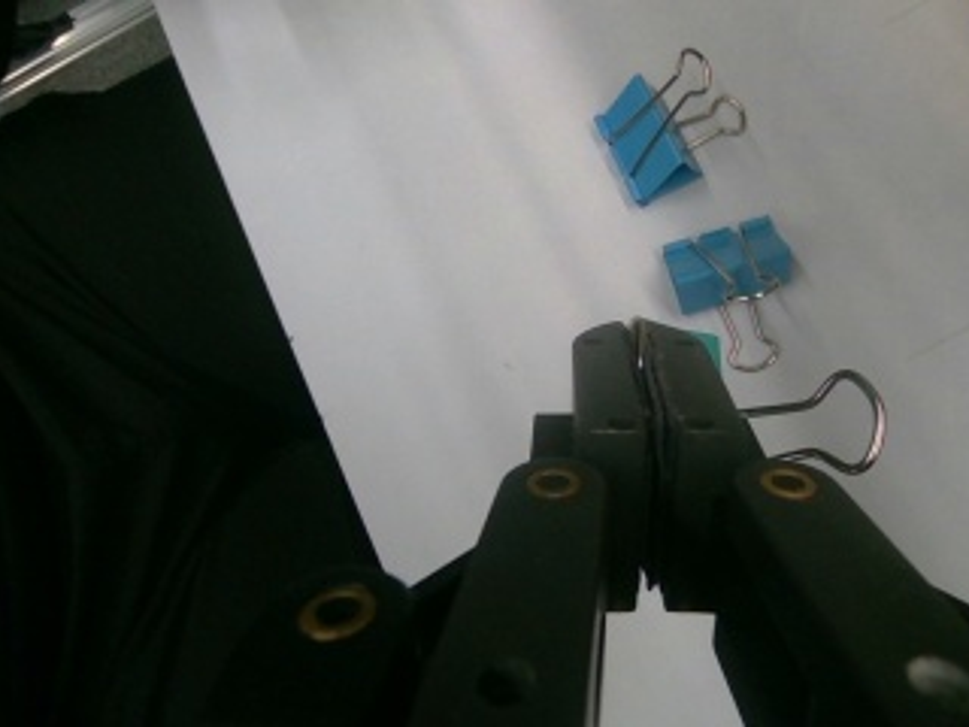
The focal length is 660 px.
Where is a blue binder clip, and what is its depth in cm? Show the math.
Pixel: (637, 125)
Edges: (657, 91), (699, 175)
Apparent size = sqrt((699 - 657)^2 + (175 - 91)^2) = 94 px
Physical size: about 3.8 cm
Distance from the camera = focal length * physical size / apparent size = 660 * 3.8 / 94 = 26.7 cm
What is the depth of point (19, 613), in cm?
29.6
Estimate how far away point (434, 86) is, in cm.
28.5
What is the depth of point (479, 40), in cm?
28.6
